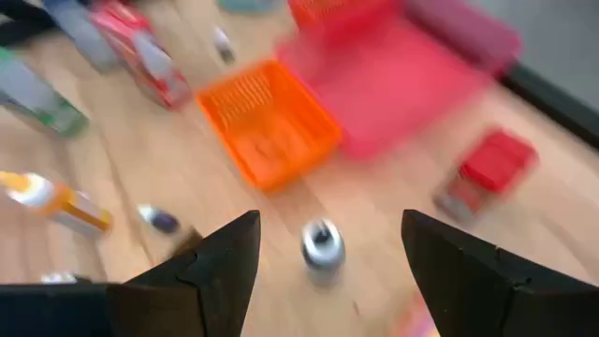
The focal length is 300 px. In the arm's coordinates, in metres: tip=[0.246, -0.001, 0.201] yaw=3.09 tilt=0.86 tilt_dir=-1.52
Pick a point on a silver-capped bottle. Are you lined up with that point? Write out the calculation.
Silver-capped bottle: pixel (320, 245)
Going straight down, the gripper lands at: (338, 292)
Gap right in the image ≈ -0.010 m
Gap up in the image ≈ 0.025 m
Image right, in the arm's axes = (cos(yaw), sin(yaw)) = (cos(3.09), sin(3.09)) = (-0.999, 0.052)
Image up, in the arm's axes = (-sin(yaw), cos(yaw)) = (-0.052, -0.999)
Move = gap right * image right + gap up * image up = -0.010 * (-0.999, 0.052) + 0.025 * (-0.052, -0.999) = (0.009, -0.025) m
New position = tip + move = (0.246, -0.001) + (0.009, -0.025) = (0.255, -0.026) m
Distance to move = sqrt(0.009^2 + (-0.025)^2) = 0.027 m
Lined up (within 0.02 m)? 0.027 >= 0.02, so no
